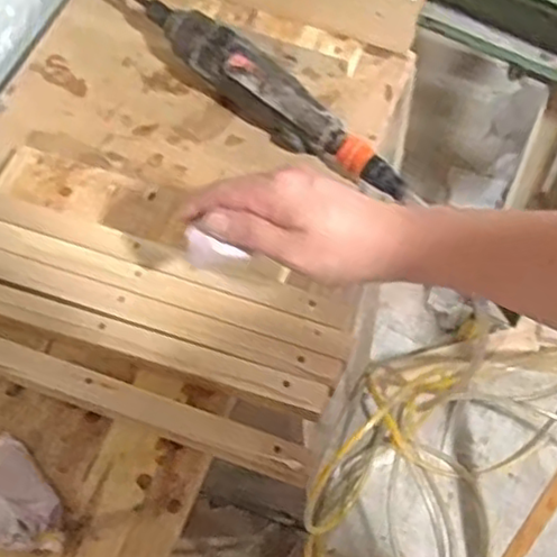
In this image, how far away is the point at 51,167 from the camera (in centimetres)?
61.7

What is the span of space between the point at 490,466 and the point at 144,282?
36.89 inches

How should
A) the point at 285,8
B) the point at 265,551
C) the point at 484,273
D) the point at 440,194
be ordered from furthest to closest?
the point at 440,194
the point at 265,551
the point at 285,8
the point at 484,273

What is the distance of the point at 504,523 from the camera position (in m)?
1.24

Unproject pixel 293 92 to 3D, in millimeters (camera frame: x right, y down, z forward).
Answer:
(14, -144, 617)

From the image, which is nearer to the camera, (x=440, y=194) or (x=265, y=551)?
(x=265, y=551)

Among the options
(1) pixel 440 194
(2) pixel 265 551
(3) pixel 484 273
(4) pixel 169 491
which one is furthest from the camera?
(1) pixel 440 194

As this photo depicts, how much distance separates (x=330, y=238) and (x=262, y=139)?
0.26 m

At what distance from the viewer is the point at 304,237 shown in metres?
0.42

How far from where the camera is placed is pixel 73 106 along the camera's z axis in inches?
26.51

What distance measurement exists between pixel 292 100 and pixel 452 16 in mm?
396

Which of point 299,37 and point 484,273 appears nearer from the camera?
point 484,273

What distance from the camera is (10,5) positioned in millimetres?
718

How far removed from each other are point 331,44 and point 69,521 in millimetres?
449

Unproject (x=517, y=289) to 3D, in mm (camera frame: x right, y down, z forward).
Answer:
(133, 6, 403)

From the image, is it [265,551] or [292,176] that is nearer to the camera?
[292,176]

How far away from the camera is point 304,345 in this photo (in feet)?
1.66

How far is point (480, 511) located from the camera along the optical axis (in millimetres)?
1250

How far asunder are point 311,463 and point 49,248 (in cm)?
24.5

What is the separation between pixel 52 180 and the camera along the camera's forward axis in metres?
0.61

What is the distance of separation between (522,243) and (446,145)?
50.81 inches

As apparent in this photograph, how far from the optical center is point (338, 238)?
41.6 centimetres

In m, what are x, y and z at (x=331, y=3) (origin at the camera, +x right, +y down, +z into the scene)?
(0.048, -0.227, 0.667)
